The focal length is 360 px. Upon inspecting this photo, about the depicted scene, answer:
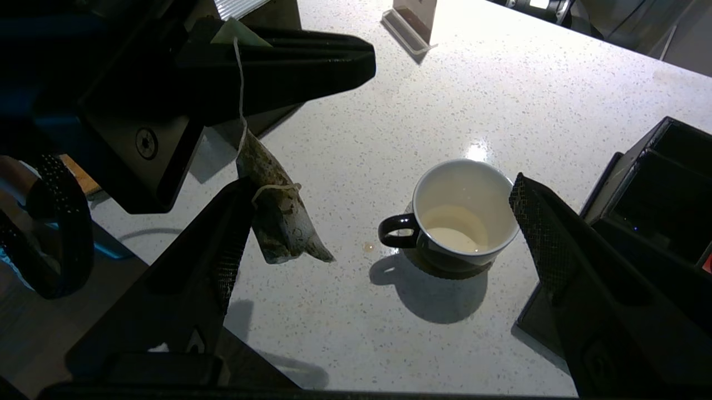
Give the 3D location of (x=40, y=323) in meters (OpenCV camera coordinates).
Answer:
(-1.006, 0.391, 1.133)

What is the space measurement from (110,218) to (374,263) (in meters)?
0.309

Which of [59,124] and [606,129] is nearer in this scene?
[59,124]

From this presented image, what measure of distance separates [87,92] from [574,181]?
1.474 feet

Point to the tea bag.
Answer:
(278, 222)

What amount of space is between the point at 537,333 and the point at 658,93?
373 millimetres

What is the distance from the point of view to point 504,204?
0.309 meters

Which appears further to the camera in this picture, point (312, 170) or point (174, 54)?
point (312, 170)

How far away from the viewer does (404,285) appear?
1.215 ft

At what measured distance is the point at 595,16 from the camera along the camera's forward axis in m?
1.567

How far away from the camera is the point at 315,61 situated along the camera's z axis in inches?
4.94

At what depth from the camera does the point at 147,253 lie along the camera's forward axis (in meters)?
0.392

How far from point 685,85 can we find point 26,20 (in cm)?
64.9

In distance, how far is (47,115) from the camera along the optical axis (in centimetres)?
9.6

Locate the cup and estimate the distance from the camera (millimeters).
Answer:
[466,210], 360 millimeters

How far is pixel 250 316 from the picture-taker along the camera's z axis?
0.360 metres

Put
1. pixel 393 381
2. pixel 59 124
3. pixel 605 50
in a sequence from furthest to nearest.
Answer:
pixel 605 50 > pixel 393 381 > pixel 59 124

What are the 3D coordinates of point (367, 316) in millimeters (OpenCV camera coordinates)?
(10, 116, 357)

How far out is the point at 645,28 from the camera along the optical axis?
147.1cm
